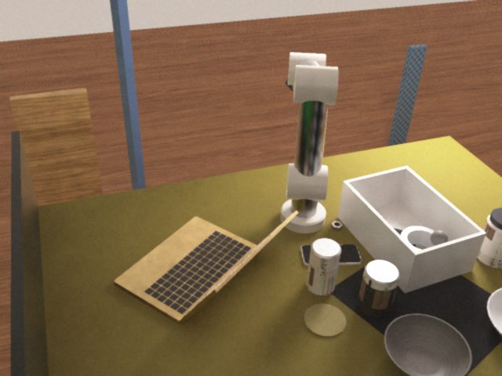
In the real world, how wide is the can near (378, 288)?
Options: 1.6 cm | 7.1 cm | 0.8 cm | 3.4 cm
7.1 cm
The coaster near (325, 320): how wide?
Options: 19.0 cm | 8.9 cm | 40.8 cm | 87.5 cm
8.9 cm
